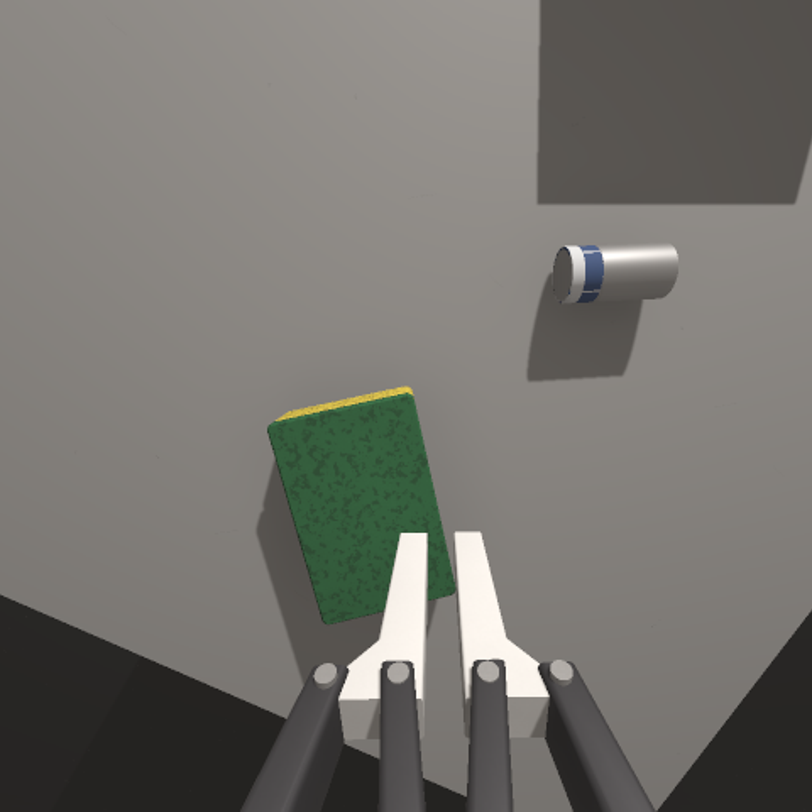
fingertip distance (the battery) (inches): 6
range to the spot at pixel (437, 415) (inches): 9
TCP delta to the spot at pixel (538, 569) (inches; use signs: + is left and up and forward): (-2, -3, +3)
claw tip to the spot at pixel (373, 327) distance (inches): 5
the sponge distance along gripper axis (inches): 2
